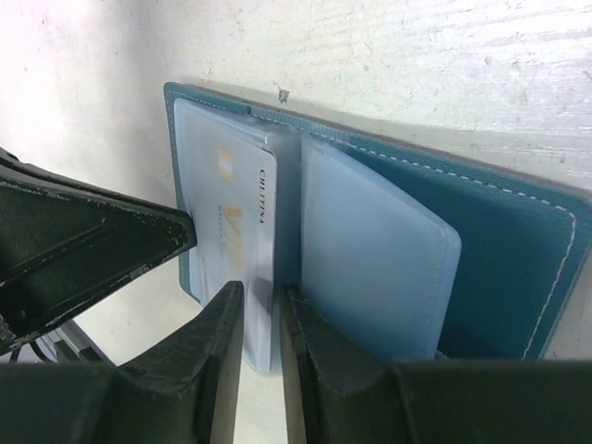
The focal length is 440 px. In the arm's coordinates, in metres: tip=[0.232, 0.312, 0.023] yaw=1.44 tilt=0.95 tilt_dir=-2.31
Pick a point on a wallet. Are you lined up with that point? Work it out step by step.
Wallet: at (524, 220)
Going straight down, the gripper lands at: (260, 293)
Error right in the image ≈ 0.070 m
Error up in the image ≈ 0.042 m
Image right, in the arm's axes = (cos(yaw), sin(yaw)) = (cos(1.44), sin(1.44)) = (0.130, 0.991)
Image up, in the arm's axes = (-sin(yaw), cos(yaw)) = (-0.991, 0.130)
Move = error right × image right + error up × image up = 0.070 × (0.130, 0.991) + 0.042 × (-0.991, 0.130) = (-0.033, 0.075) m
New position = tip + move = (0.232, 0.312) + (-0.033, 0.075) = (0.199, 0.387) m
Length of the move = √((-0.033)² + 0.075²) = 0.082 m
Lined up (within 0.02 m)? 0.082 ≥ 0.02, so no
